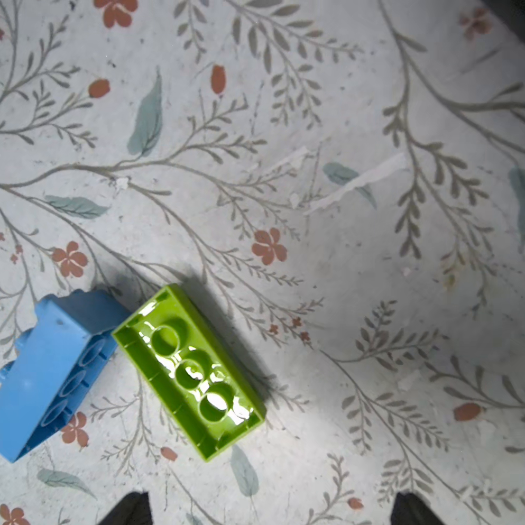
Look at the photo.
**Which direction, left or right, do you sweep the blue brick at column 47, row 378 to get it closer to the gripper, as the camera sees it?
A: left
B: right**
B

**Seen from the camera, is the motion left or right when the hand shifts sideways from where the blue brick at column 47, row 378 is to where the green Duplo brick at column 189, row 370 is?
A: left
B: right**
B

